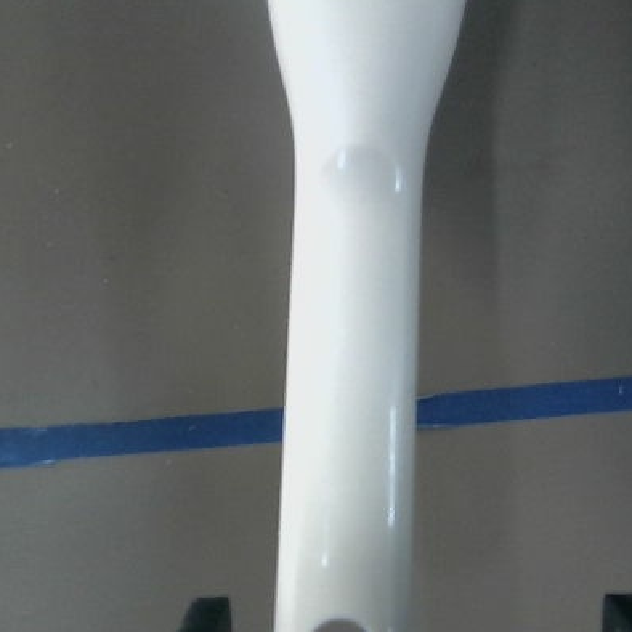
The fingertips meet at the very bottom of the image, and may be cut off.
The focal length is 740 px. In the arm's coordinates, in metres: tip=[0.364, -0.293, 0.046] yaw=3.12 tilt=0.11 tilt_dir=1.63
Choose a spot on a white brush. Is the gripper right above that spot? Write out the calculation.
White brush: pixel (347, 371)
Spot straight below the gripper: (415, 628)
Error right in the picture ≈ -0.013 m
Error up in the picture ≈ 0.062 m
Picture right, in the arm's axes = (cos(yaw), sin(yaw)) = (cos(3.12), sin(3.12)) = (-1.000, 0.022)
Picture up, in the arm's axes = (-sin(yaw), cos(yaw)) = (-0.022, -1.000)
Move = error right × picture right + error up × picture up = -0.013 × (-1.000, 0.022) + 0.062 × (-0.022, -1.000) = (0.012, -0.062) m
Target = tip + move = (0.364, -0.293) + (0.012, -0.062) = (0.376, -0.355) m
Distance to move = √(0.012² + (-0.062)²) = 0.063 m
Lined up (within 0.02 m)? 0.063 ≥ 0.02, so no
